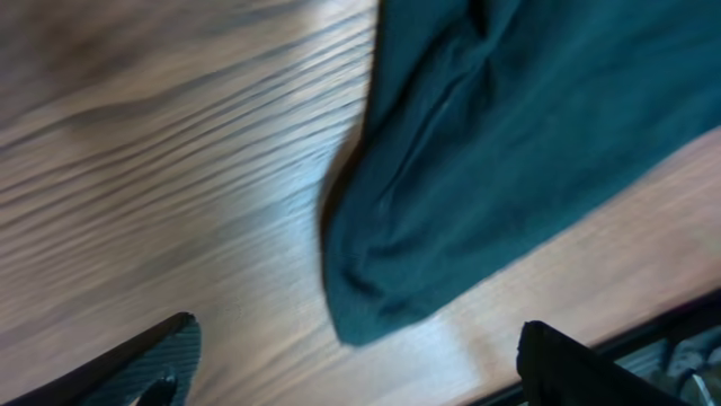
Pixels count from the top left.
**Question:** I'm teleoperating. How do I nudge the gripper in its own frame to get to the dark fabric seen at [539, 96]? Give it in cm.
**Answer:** right by 8 cm, up by 4 cm, forward by 10 cm

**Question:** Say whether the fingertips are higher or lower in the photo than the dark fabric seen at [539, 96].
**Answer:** lower

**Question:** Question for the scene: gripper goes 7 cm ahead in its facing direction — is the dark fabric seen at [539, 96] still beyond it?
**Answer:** yes

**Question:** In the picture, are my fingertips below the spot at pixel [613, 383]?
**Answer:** no

